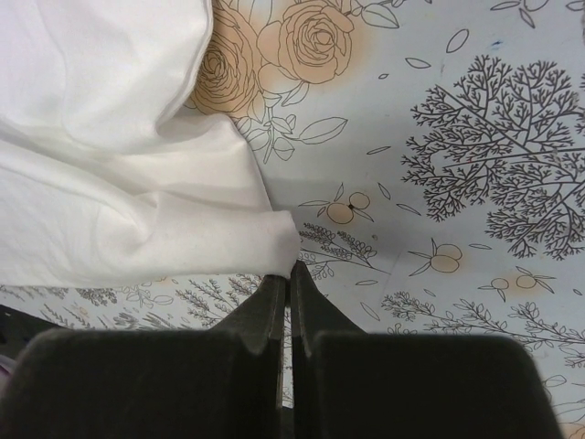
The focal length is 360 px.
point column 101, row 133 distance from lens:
15.7 cm
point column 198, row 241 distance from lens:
15.8 cm
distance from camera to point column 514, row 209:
12.6 cm
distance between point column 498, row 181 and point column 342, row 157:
5.5 cm
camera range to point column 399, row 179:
13.5 cm
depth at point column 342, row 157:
13.9 cm
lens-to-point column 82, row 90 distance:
15.0 cm
